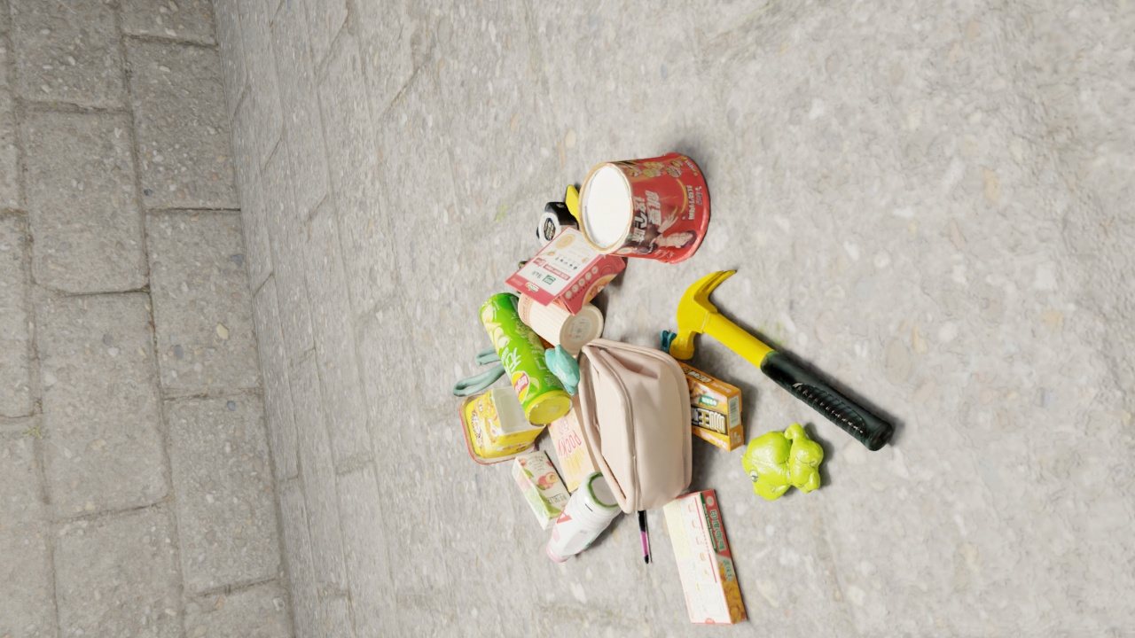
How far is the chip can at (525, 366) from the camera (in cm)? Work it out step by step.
Edge pixels: (491, 296), (555, 420)
Physical size parallel to the image plane ≈ 21.0 cm
Size in the image = √((555 − 491)² + (420 − 296)²) = 140 px
Focal length ≈ 810 px
Depth = focal length × physical size ÷ size in the image = 810 × 21.0 ÷ 140 = 121.5 cm
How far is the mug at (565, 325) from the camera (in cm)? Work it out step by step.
Edge pixels: (517, 312), (603, 324)
Physical size parallel to the image plane ≈ 12.6 cm
Size in the image = √((603 − 517)² + (324 − 312)²) = 87 px
Depth = focal length × physical size ÷ size in the image = 810 × 12.6 ÷ 87 = 117.3 cm
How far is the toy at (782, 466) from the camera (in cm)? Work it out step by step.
Edge pixels: (746, 473), (822, 448)
Physical size parallel to the image plane ≈ 8.6 cm
Size in the image = √((822 − 746)² + (473 − 448)²) = 80 px
Depth = focal length × physical size ÷ size in the image = 810 × 8.6 ÷ 80 = 87.1 cm
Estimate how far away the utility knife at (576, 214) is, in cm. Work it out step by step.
Edge pixels: (574, 184), (600, 253)
Physical size parallel to the image plane ≈ 10.1 cm
Size in the image = √((600 − 574)² + (253 − 184)²) = 74 px
Depth = focal length × physical size ÷ size in the image = 810 × 10.1 ÷ 74 = 110.6 cm
